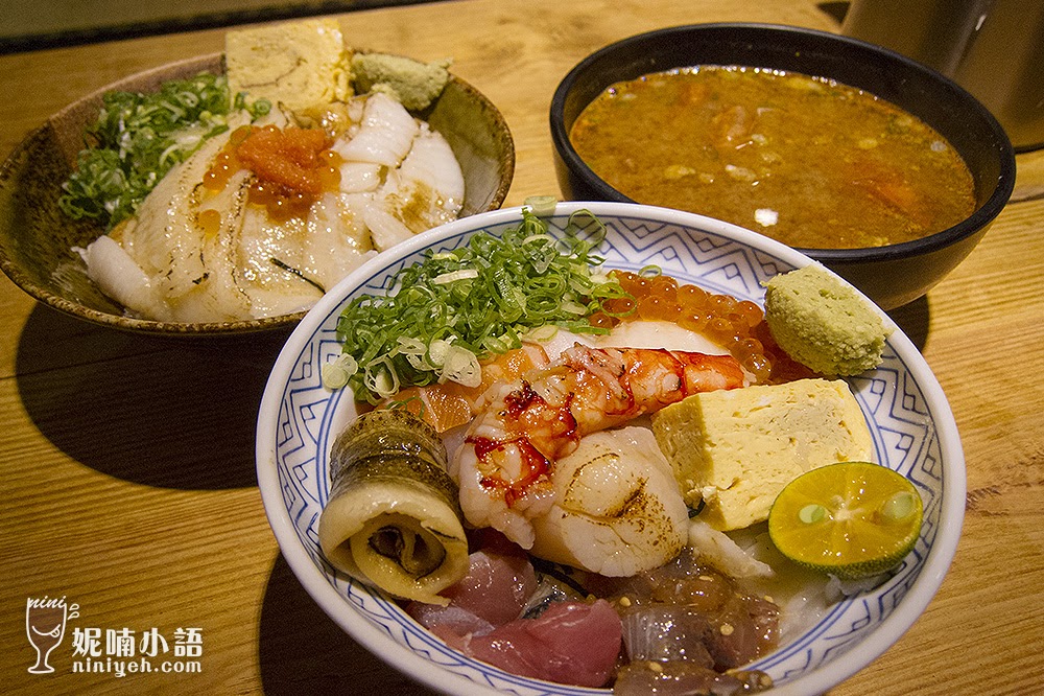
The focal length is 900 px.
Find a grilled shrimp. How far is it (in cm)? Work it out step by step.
Location: (563, 419)
Edges: (460, 490), (730, 356)
Apparent size = √((730 − 460)² + (490 − 356)²) = 301 px
Real size ≈ 7.2 cm
Distance = focal length × real size / apparent size = 900 × 7.2 / 301 = 21.5 cm
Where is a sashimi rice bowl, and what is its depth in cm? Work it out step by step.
Location: (601, 461)
Edges: (262, 419), (962, 508)
Apparent size = √((962 − 262)² + (508 − 419)²) = 706 px
Real size ≈ 16.9 cm
Distance = focal length × real size / apparent size = 900 × 16.9 / 706 = 21.5 cm
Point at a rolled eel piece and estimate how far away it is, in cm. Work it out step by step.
Location: (394, 509)
Edges: (371, 411), (417, 599)
Apparent size = √((417 − 371)² + (599 − 411)²) = 194 px
Real size ≈ 4.3 cm
Distance = focal length × real size / apparent size = 900 × 4.3 / 194 = 19.9 cm
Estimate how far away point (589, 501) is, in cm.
20.6
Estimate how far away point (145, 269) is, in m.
0.297
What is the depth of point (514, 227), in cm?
27.2
